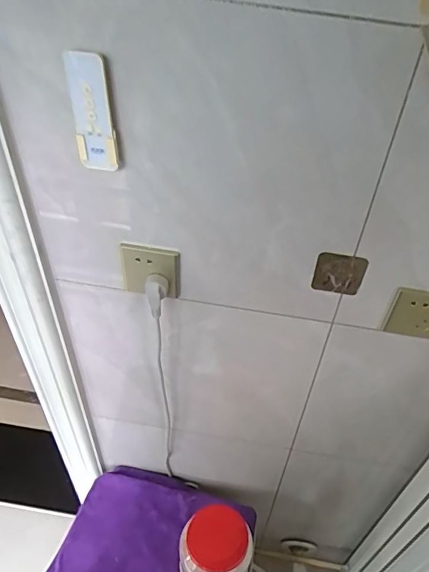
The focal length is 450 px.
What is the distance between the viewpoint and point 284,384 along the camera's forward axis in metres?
0.821

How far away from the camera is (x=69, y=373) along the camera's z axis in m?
0.975

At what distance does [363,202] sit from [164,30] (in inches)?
11.28

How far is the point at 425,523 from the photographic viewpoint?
0.822 metres

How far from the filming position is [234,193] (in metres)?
0.587

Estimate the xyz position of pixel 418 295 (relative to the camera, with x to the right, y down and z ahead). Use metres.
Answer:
(0.287, 0.014, 0.615)

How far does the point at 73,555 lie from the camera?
0.993 m

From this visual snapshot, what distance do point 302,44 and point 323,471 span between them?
885 millimetres

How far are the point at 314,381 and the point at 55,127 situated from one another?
0.565 meters

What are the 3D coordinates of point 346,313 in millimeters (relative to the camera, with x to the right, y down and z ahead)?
(199, 41, 665)

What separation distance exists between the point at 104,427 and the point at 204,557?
37.5 centimetres

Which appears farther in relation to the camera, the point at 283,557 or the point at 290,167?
the point at 283,557

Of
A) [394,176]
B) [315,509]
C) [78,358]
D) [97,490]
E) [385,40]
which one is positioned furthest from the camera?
[315,509]

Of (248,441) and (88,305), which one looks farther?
(248,441)

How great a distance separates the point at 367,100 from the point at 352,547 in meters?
1.291

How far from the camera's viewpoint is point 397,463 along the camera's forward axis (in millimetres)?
922

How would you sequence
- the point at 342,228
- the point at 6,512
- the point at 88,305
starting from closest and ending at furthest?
1. the point at 342,228
2. the point at 88,305
3. the point at 6,512

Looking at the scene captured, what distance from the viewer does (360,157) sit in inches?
19.92

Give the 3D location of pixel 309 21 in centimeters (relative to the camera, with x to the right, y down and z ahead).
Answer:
(8.8, -24.3, 42.1)

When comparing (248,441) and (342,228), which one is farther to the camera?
(248,441)

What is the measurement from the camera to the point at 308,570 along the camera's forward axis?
1.267m

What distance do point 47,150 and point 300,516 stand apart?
46.59 inches

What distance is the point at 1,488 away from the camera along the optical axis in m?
1.567
